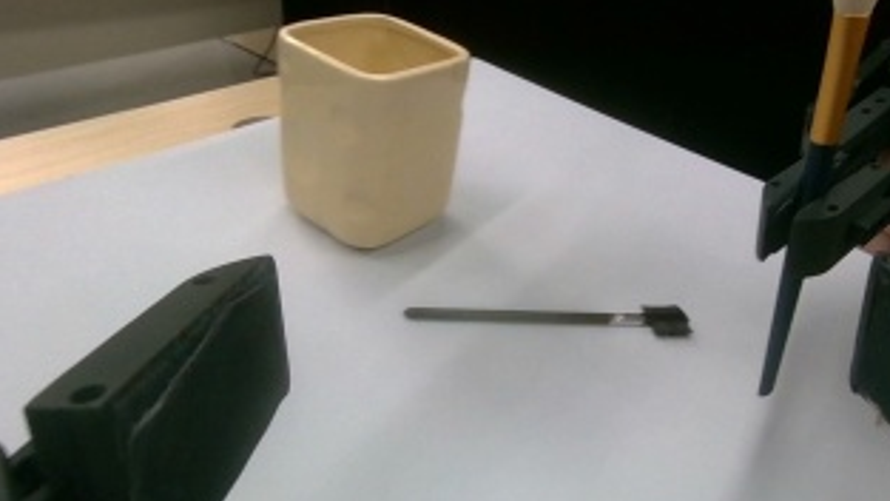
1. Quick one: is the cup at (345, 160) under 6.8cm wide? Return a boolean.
False
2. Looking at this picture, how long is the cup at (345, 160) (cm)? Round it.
14
